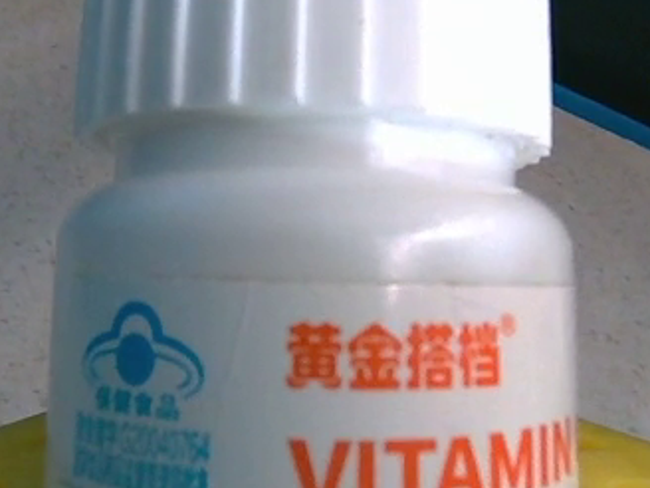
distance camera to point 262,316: 4.6 cm
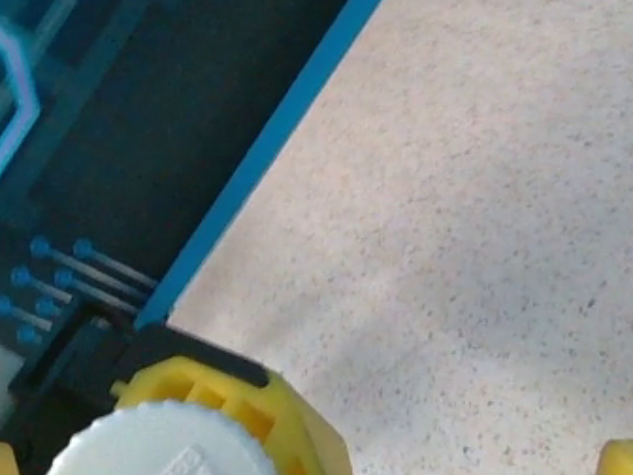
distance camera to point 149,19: 70.7 cm
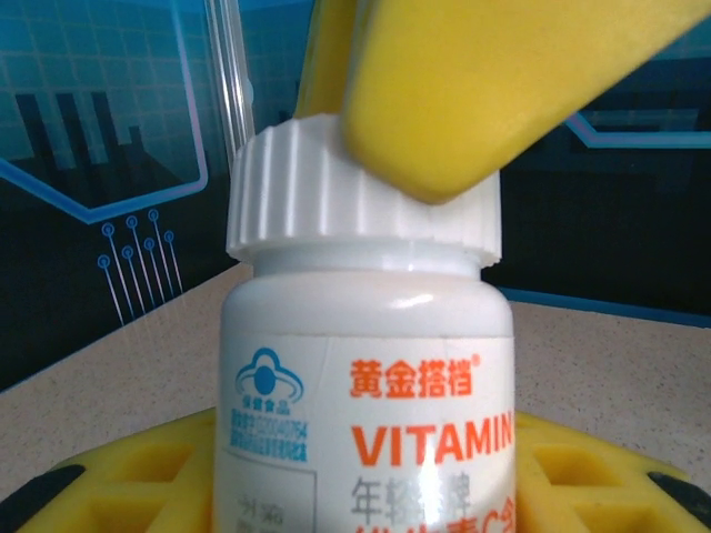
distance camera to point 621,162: 52.6 cm
